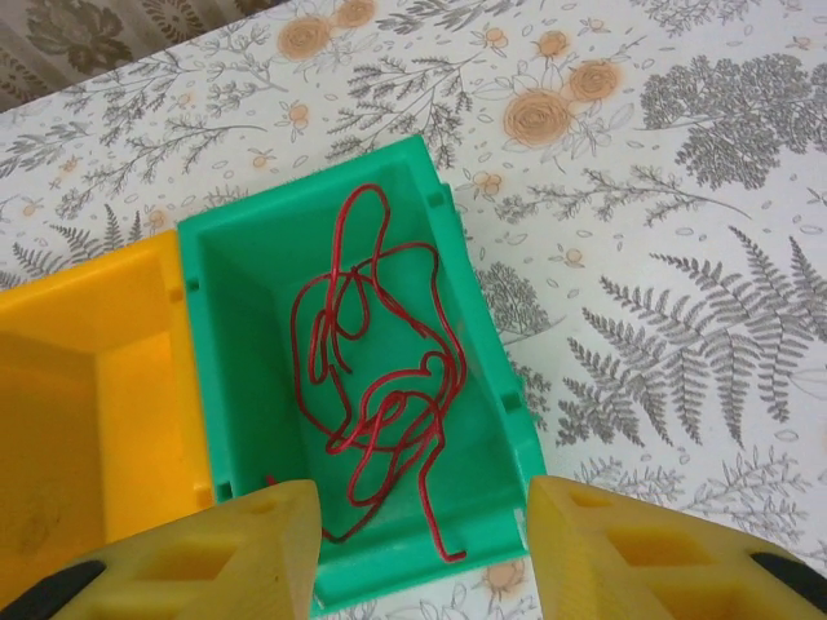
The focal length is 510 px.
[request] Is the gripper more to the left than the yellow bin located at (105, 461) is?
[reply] no
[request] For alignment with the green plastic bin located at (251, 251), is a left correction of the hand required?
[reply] yes
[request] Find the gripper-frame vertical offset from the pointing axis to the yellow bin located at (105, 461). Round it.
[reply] 13 centimeters down
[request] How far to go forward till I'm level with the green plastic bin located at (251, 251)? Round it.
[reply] 17 centimeters
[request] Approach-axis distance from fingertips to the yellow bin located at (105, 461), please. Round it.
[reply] 15 centimeters
